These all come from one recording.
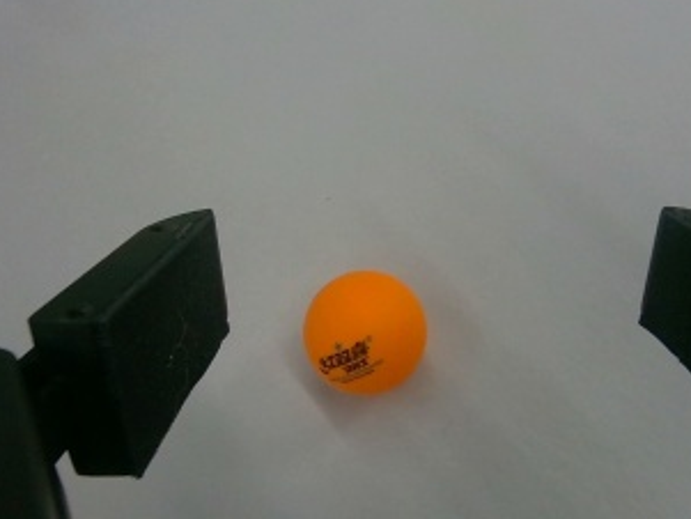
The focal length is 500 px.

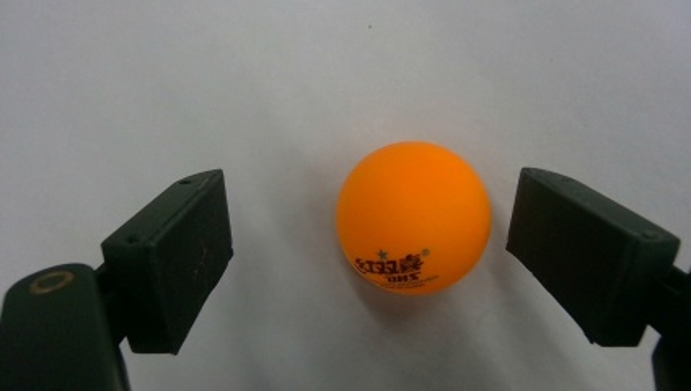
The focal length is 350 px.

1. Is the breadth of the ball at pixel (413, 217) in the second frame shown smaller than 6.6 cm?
yes
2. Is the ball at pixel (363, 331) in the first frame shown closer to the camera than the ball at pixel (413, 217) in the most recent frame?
no
